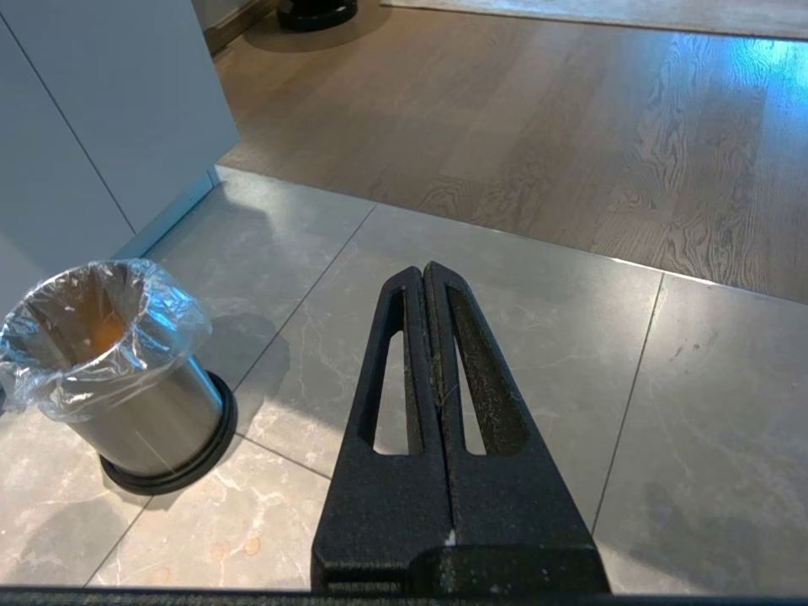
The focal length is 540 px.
Tip to tip, the trash bin near (159,434) measures about 350 millimeters.
Edge to edge, the trash bin near (159,434) spans 225 millimeters.
The distance from the camera to the trash bin near (159,434) comes out to 747 millimeters.
